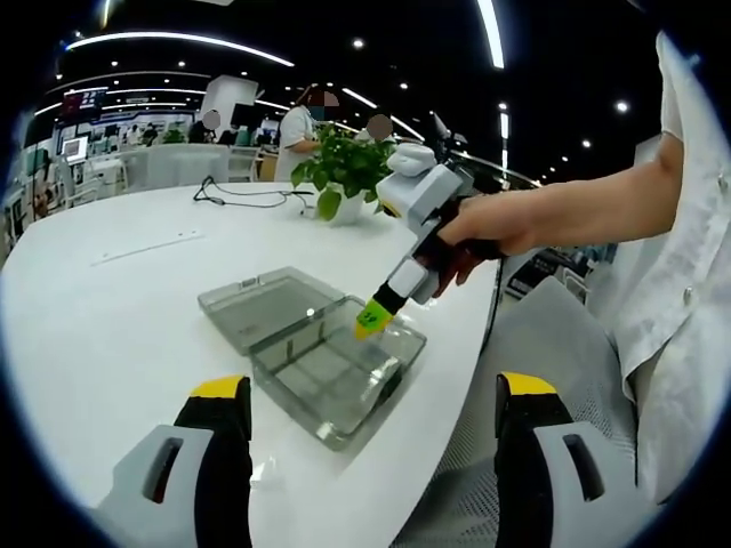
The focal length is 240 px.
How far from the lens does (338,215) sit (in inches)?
27.91

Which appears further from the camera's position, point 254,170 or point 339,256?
point 254,170

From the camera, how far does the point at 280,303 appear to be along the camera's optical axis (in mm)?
289

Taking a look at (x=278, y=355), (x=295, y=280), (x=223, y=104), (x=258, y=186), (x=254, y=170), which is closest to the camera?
(x=278, y=355)

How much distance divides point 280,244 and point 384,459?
0.451 m

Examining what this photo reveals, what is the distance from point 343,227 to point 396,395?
0.569 meters

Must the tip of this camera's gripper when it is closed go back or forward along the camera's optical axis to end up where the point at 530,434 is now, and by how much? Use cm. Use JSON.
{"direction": "back", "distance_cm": 6.2}

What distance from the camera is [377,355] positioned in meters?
0.284

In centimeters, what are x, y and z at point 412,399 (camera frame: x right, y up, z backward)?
(4.6, -13.9, -23.7)

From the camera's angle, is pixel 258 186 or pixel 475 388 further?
pixel 258 186

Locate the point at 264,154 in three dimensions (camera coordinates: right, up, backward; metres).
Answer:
(-2.016, 2.237, -3.839)

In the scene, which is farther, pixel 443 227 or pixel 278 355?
pixel 278 355

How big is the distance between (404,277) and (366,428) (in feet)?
0.478

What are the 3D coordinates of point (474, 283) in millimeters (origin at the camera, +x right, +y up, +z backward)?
(278, -29, -605)

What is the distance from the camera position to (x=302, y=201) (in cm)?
91.7

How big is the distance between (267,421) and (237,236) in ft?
1.390

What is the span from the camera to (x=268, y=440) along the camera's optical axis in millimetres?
152

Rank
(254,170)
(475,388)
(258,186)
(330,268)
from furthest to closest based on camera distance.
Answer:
(254,170)
(258,186)
(330,268)
(475,388)

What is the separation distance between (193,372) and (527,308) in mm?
477

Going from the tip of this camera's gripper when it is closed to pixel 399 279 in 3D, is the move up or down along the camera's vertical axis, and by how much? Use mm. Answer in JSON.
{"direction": "up", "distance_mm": 53}

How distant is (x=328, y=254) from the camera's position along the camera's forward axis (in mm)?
520

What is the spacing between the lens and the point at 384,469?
6.09 inches

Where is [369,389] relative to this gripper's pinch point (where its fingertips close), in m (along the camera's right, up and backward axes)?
(-0.005, -0.066, -0.119)

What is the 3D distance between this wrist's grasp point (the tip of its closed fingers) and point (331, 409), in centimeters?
11.8

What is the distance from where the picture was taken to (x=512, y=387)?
8.4cm

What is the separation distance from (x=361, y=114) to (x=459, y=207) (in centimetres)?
533.8

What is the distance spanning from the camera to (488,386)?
264mm
